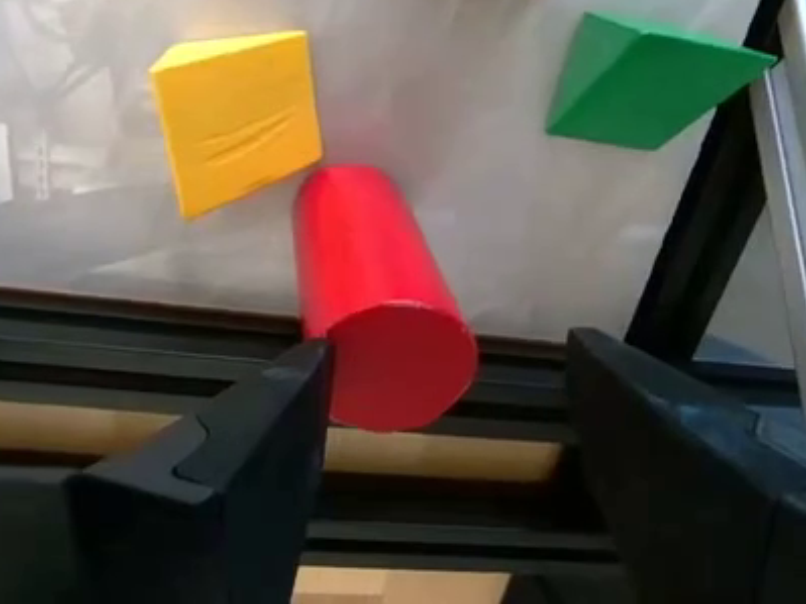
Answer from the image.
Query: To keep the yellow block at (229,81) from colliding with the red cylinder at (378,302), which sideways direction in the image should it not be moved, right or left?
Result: Right.
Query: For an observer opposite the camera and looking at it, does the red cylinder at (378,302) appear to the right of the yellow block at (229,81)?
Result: No.
